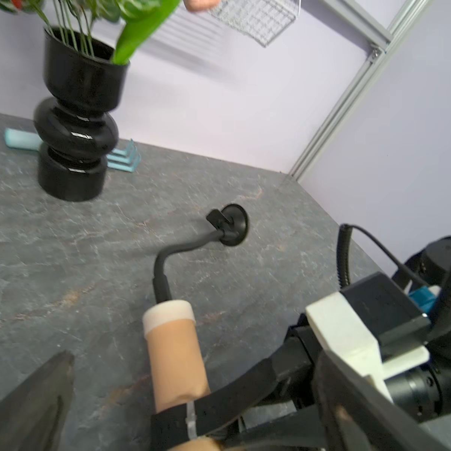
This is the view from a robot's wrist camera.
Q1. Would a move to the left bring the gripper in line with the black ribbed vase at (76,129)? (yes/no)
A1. Yes.

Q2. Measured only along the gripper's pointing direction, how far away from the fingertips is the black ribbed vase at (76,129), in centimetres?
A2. 26

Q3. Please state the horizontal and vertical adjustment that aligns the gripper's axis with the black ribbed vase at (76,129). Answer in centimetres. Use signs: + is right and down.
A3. [-14, -4]

